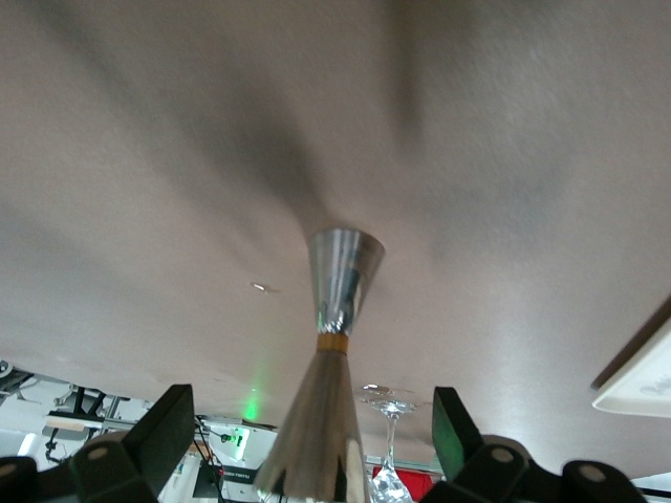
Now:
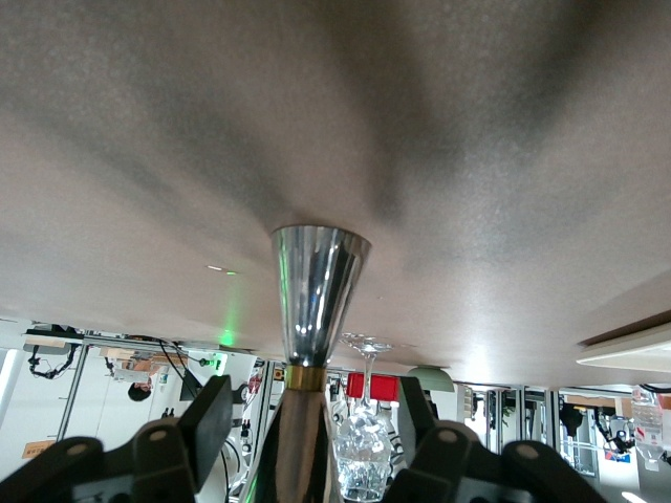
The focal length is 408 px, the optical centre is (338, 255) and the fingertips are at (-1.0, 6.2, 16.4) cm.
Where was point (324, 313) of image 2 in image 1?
[347, 291]
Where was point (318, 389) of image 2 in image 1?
[343, 352]
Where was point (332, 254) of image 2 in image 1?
[355, 250]
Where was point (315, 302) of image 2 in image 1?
[340, 282]
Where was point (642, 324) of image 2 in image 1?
[647, 328]
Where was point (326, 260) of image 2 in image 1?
[350, 255]
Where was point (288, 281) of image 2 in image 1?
[321, 271]
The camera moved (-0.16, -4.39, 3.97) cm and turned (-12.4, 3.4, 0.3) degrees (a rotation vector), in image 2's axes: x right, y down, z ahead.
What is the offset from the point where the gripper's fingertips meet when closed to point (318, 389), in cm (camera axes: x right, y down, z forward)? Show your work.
In image 1: (343, 352)
Lens distortion: small
Corrected for the turn = (343, 352) rotated by (12.4, -3.4, -0.3) degrees = (319, 262)
Disparity in y = 262 − 389 = -127 px
Pixels from centre = 262 − 255 = 7 px
Depth = (focal length × move down − pixels from centre × move ahead) ÷ disparity = (408 × (-4.39) − 7 × 3.97) ÷ (-127) = (-1791.12 − 27.79) ÷ (-127) = -1818.91 ÷ (-127) = 14.3 cm
Right of the camera = (x − centre x) × depth ÷ focal length = (318 − 338) × 14.3 ÷ 408 = -0.7 cm
Down from the camera = (y − centre y) × depth ÷ focal length = (389 − 255) × 14.3 ÷ 408 = 4.7 cm
Offset = (right, down, depth) − fingertips = (-0.7, 4.7, 14.3) − (-1.0, 6.2, 16.4) = (0.3, -1.5, -2.1) cm
Between the fingers? maybe
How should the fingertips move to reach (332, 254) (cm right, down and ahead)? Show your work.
In image 1: (355, 250)
Lens distortion: small
Corrected for the turn = (355, 250) rotated by (12.4, -3.4, -0.3) degrees = (331, 160)
Disparity in y = 160 − 254 = -94 px
Pixels from centre = 160 − 255 = -95 px
Depth = (focal length × move down − pixels from centre × move ahead) ÷ disparity = (408 × (-4.39) − (-95) × 3.97) ÷ (-94) = (-1791.12 − (-377.15)) ÷ (-94) = -1413.97 ÷ (-94) = 15.0 cm
Right of the camera = (x − centre x) × depth ÷ focal length = (332 − 338) × 15.0 ÷ 408 = -0.2 cm
Down from the camera = (y − centre y) × depth ÷ focal length = (254 − 255) × 15.0 ÷ 408 = 0.0 cm
Offset = (right, down, depth) − fingertips = (-0.2, 0.0, 15.0) − (-1.0, 6.2, 16.4) = (0.8, -6.2, -1.4) cm
Between the fingers? no
